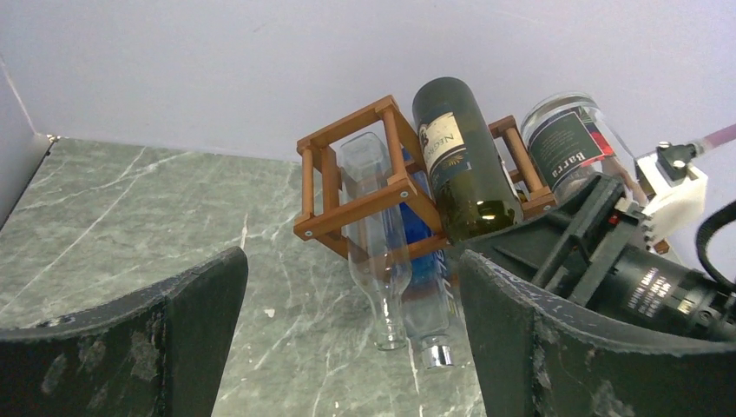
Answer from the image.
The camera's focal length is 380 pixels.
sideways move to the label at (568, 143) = 22.3 centimeters to the right.
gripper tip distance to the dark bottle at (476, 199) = 20.7 centimeters.
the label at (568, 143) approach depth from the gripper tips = 23.3 centimeters.
